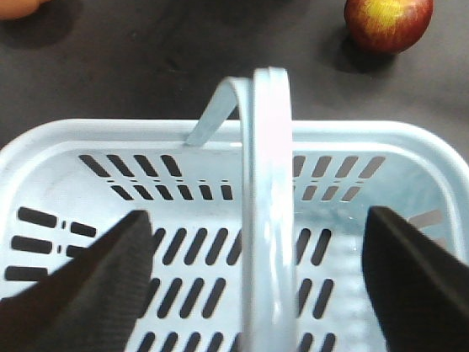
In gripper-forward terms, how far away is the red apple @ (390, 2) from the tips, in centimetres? About 26.0 centimetres.
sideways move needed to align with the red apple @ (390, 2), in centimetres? Probably 11.2 centimetres right.
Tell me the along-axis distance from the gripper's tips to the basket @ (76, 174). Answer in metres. 0.136 metres.
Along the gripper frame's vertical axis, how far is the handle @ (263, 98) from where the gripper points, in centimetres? The gripper should go 3.8 centimetres up.
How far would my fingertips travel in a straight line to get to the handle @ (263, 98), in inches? About 1.6 inches from the handle @ (263, 98).
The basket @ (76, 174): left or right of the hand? Left, as far as I can tell.
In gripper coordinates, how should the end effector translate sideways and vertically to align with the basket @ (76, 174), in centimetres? It's 11.6 centimetres left and 4.9 centimetres down.
